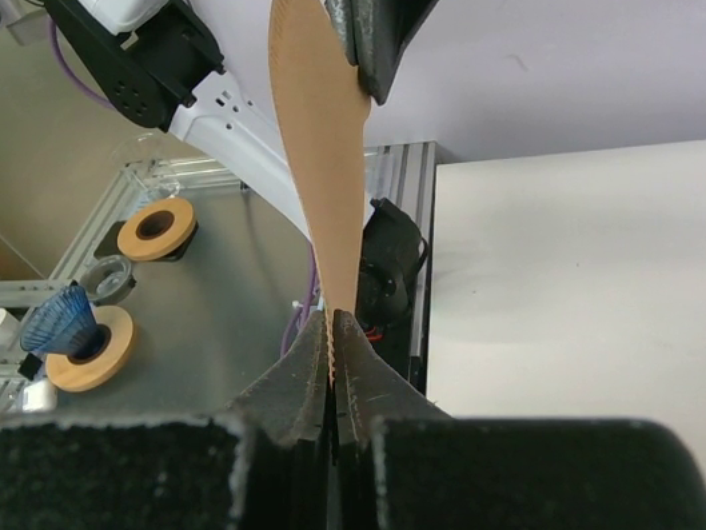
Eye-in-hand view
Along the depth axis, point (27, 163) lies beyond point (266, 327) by 30.3 inches.
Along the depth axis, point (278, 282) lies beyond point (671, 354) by 6.9 inches.
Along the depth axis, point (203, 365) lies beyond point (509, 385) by 3.9 inches.
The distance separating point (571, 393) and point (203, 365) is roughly 16.0 inches.
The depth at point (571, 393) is 19.8 inches.
